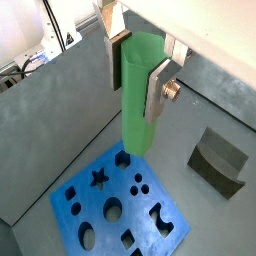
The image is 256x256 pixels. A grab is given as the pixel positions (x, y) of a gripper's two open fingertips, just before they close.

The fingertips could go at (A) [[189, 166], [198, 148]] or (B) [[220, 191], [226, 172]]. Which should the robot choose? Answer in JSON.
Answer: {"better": "B", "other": "off_balance"}

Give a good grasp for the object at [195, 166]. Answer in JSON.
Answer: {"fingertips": [[216, 190], [223, 170]]}

